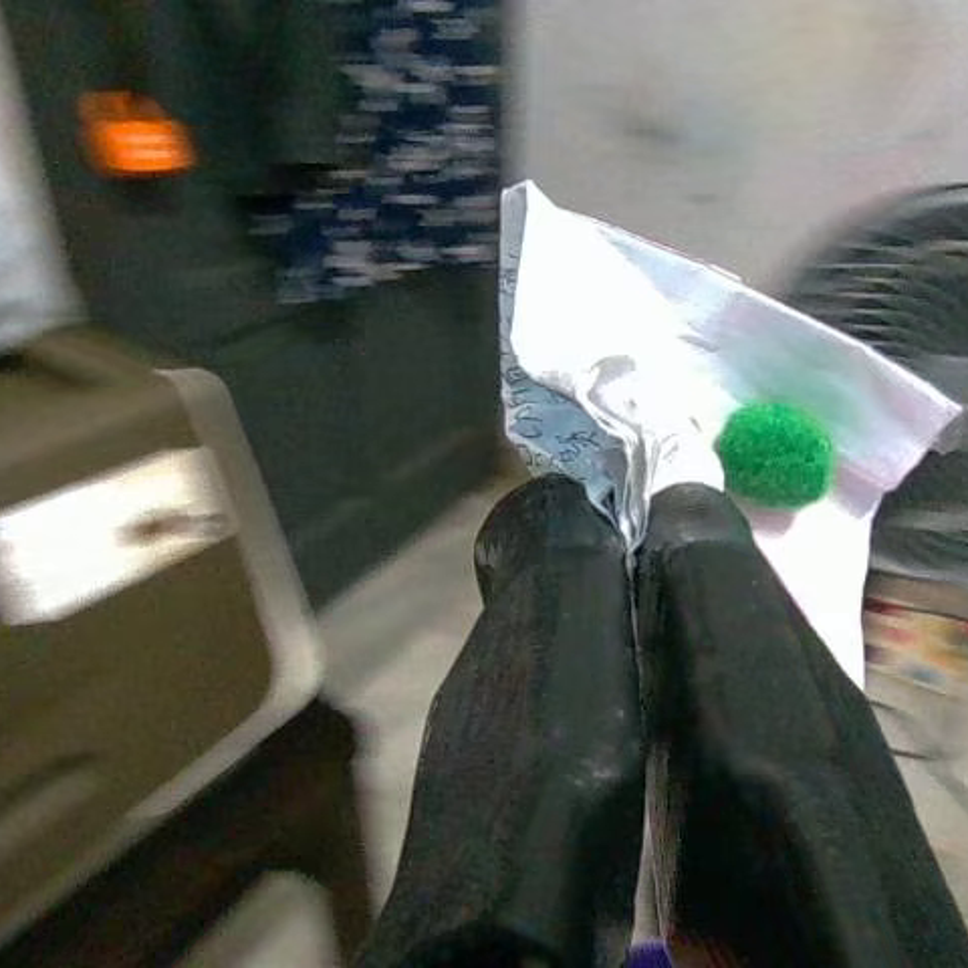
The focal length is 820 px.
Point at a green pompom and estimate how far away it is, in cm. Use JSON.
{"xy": [775, 452], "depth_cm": 13.2}
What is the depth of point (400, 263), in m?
1.179
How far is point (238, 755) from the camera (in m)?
0.467
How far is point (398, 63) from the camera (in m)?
1.066
